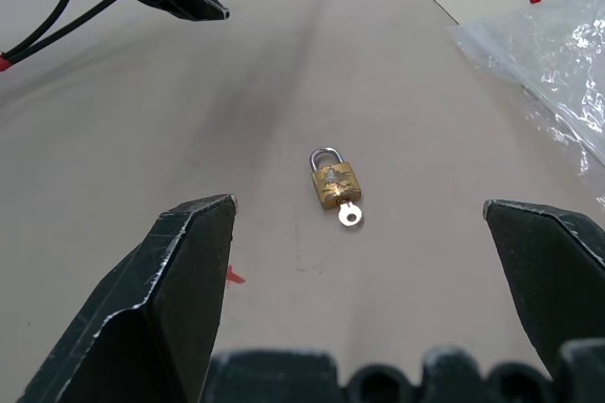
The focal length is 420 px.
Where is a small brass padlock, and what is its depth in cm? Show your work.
Location: (337, 187)
Opposite edges: (318, 194), (355, 178)
Span in pixels = sqrt((355 - 318)^2 + (194 - 178)^2) = 40 px
Actual span: about 2.3 cm
Distance from the camera = focal length * actual span / span in pixels = 420 * 2.3 / 40 = 24.1 cm
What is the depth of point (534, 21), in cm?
32.5
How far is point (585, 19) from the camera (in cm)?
29.7
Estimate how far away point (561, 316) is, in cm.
7.3
